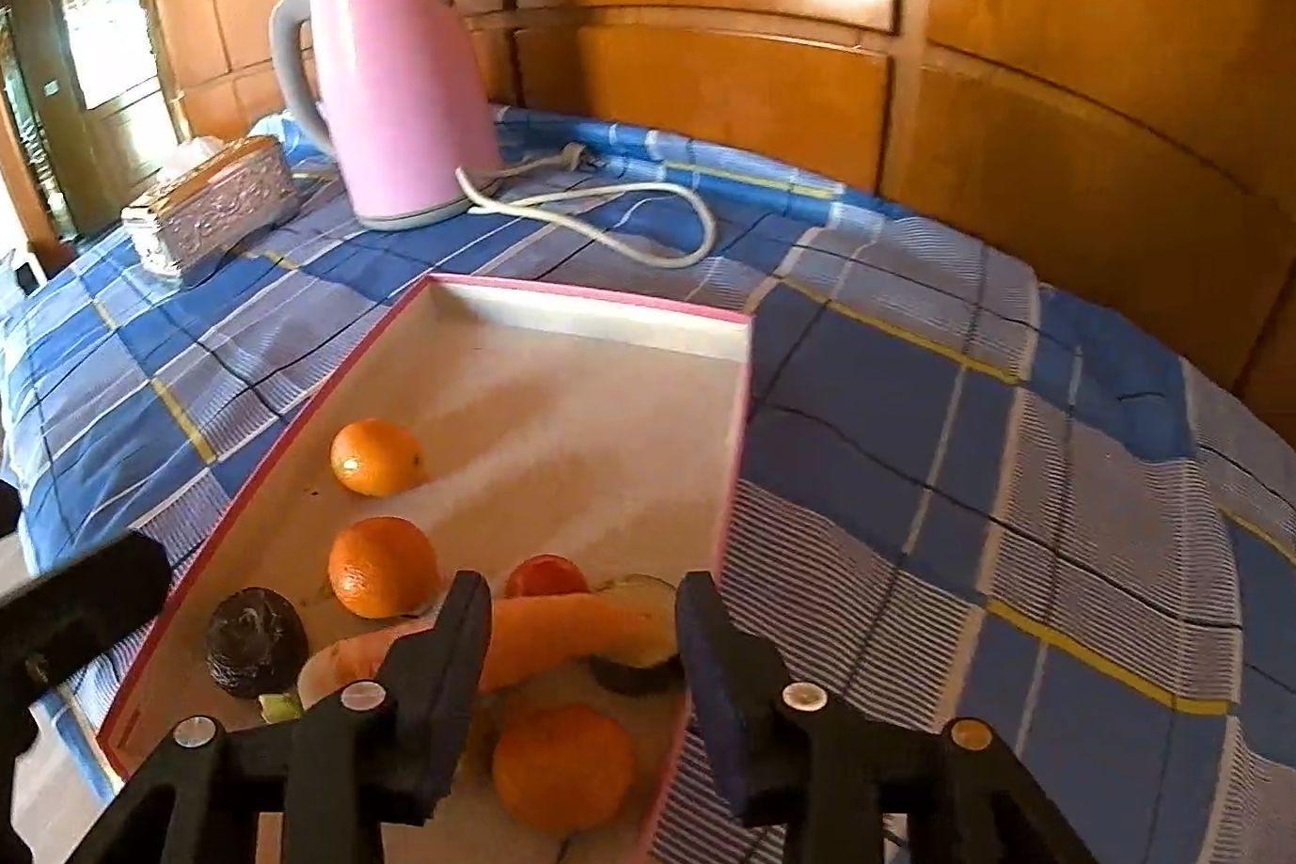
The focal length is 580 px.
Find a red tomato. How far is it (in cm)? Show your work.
Pixel: (545, 575)
Endpoints: (508, 577), (582, 573)
Span in the image = √((582 - 508)² + (577 - 573)²) = 74 px
Actual span ≈ 2.5 cm
Depth = focal length × actual span / span in the image = 580 × 2.5 / 74 = 19.6 cm
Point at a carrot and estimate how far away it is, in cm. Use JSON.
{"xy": [556, 636], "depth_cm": 15.3}
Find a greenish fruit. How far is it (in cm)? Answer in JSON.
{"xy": [642, 672], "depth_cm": 16.2}
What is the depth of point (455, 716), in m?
0.08
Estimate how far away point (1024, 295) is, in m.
0.30
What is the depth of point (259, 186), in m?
0.48
